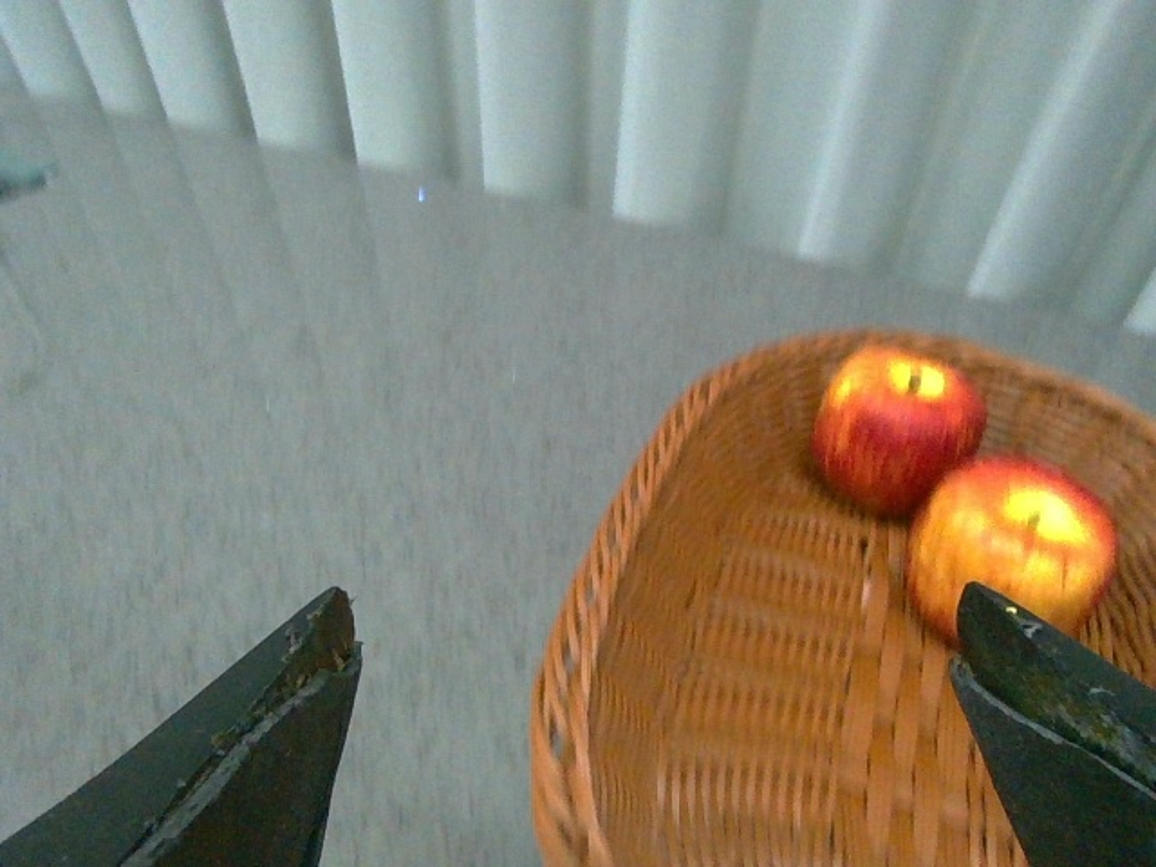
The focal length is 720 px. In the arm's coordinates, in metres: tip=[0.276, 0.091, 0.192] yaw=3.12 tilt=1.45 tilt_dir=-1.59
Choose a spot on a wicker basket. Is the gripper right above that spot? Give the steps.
Wicker basket: at (745, 703)
Where the gripper would land: below the picture
Gap right in the picture ≈ 0.059 m
Gap up in the picture ≈ 0.088 m
Picture right, in the arm's axes = (cos(yaw), sin(yaw)) = (cos(3.12), sin(3.12)) = (-1.000, 0.022)
Picture up, in the arm's axes = (-sin(yaw), cos(yaw)) = (-0.022, -1.000)
Move = gap right × picture right + gap up × picture up = 0.059 × (-1.000, 0.022) + 0.088 × (-0.022, -1.000) = (-0.061, -0.087) m
Goal = tip + move = (0.276, 0.091) + (-0.061, -0.087) = (0.215, 0.004) m
Length of the move = √((-0.061)² + (-0.087)²) = 0.106 m
Lined up (within 0.02 m)? 0.106 ≥ 0.02, so no
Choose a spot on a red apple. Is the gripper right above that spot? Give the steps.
Red apple: at (900, 419)
Where the gripper would land: below the picture
Gap right in the picture ≈ 0.126 m
Gap up in the picture ≈ 0.174 m
Picture right, in the arm's axes = (cos(yaw), sin(yaw)) = (cos(3.12), sin(3.12)) = (-1.000, 0.022)
Picture up, in the arm's axes = (-sin(yaw), cos(yaw)) = (-0.022, -1.000)
Move = gap right × picture right + gap up × picture up = 0.126 × (-1.000, 0.022) + 0.174 × (-0.022, -1.000) = (-0.130, -0.171) m
Goal = tip + move = (0.276, 0.091) + (-0.130, -0.171) = (0.146, -0.080) m
Length of the move = √((-0.130)² + (-0.171)²) = 0.215 m
Lined up (within 0.02 m)? 0.215 ≥ 0.02, so no
